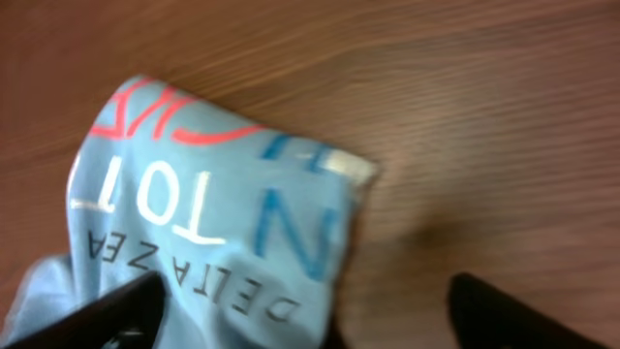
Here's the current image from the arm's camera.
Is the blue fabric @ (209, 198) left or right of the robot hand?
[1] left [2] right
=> 1
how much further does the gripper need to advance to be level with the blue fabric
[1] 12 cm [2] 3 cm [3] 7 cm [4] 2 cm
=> 3
